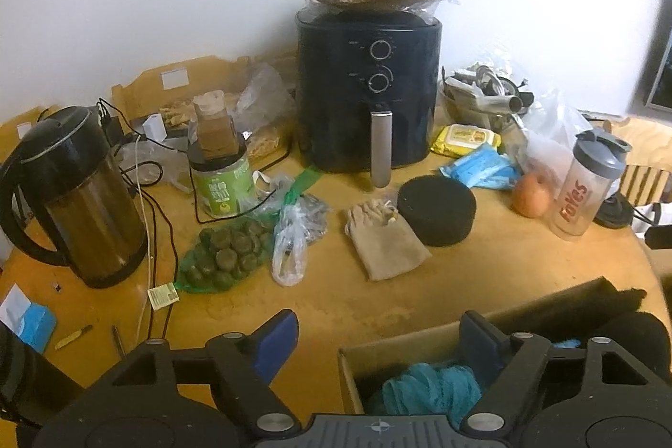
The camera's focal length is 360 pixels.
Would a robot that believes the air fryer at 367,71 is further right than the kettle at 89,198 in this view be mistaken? no
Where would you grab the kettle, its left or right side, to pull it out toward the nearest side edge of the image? left
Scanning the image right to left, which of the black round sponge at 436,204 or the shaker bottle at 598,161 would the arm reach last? the black round sponge
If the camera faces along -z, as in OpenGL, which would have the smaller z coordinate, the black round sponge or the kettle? the black round sponge
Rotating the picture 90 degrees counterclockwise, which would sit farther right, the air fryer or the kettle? the kettle
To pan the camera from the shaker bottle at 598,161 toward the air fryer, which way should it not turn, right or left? right
